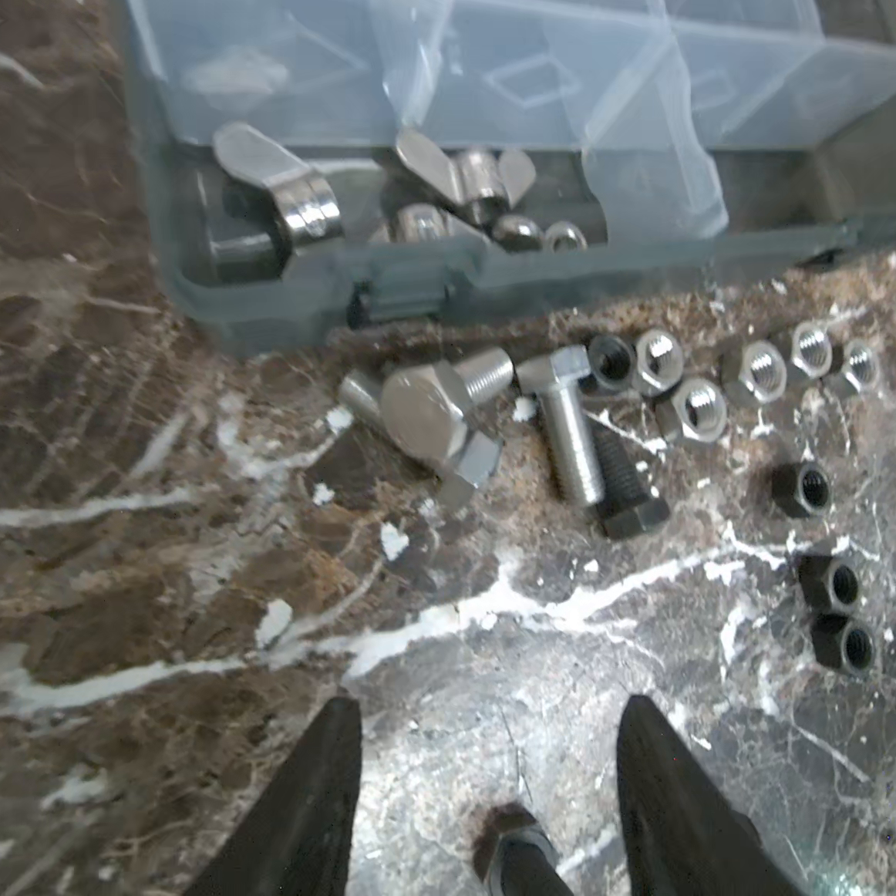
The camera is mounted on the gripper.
### To centre the grey organizer box seen at (x=830, y=203) in a zoomed-in view, which direction should the image itself be dragged, right or left?
left

### If the camera pans left, does the grey organizer box seen at (x=830, y=203) leave the frame earlier or later than whatever is at the centre right now?
earlier

